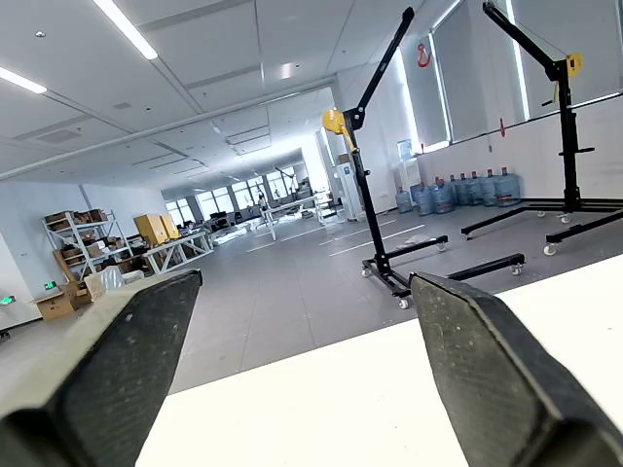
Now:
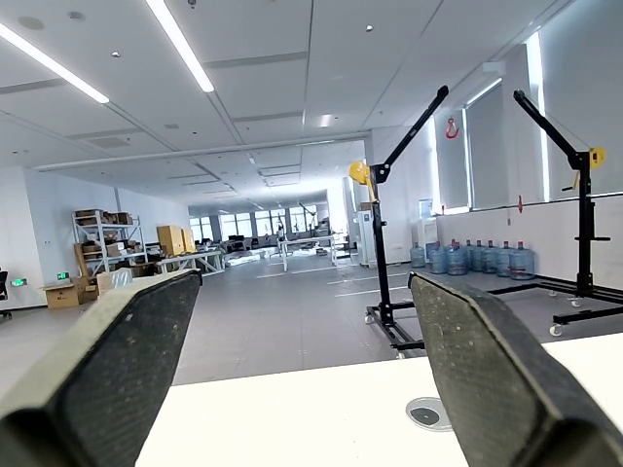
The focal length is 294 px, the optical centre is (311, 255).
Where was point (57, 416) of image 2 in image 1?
on the gripper
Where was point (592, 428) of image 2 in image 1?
on the gripper
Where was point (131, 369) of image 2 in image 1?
on the gripper
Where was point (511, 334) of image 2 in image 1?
on the gripper
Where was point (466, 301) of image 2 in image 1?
on the gripper
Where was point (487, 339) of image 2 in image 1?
on the gripper
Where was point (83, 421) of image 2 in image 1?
on the gripper
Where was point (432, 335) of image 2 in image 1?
on the gripper
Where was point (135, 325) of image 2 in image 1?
on the gripper
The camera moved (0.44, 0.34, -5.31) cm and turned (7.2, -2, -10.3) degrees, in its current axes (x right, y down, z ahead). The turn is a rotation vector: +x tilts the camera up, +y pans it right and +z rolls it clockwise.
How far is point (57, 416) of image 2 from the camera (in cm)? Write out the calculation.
Match in image 1: it moves with the camera, so can't triangulate
Estimated depth ≈ 4.4 cm
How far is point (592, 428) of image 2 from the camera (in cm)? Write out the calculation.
Match in image 1: it moves with the camera, so can't triangulate
Estimated depth ≈ 4.1 cm
